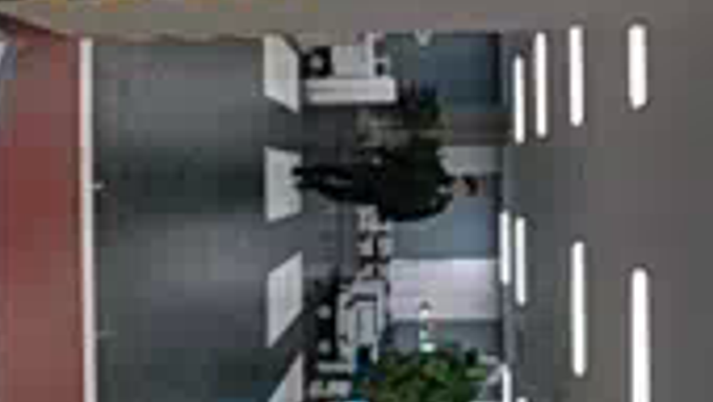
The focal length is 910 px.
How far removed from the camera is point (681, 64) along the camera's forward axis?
5.338 metres

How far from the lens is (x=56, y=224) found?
2.833m

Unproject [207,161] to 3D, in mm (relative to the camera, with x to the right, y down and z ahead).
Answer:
(-797, -217, 4890)

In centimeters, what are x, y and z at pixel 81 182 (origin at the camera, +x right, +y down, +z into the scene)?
(-90.7, -6.4, 301.5)

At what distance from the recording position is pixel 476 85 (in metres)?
9.896

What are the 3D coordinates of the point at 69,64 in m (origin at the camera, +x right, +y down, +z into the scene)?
(-0.919, -0.438, 2.910)

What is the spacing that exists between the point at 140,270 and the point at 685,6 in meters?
2.323

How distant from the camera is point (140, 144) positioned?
3.711 metres

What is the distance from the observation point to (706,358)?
497.8 cm

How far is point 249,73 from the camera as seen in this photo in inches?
241.15

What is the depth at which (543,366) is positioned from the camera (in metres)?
8.727

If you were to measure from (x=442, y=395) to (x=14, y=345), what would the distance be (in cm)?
673.3

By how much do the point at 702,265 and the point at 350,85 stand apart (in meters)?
4.893

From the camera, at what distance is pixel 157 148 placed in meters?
3.937

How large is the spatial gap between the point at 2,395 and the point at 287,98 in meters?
5.670

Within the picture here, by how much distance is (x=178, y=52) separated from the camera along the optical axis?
14.157 ft

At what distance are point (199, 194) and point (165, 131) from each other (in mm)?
650
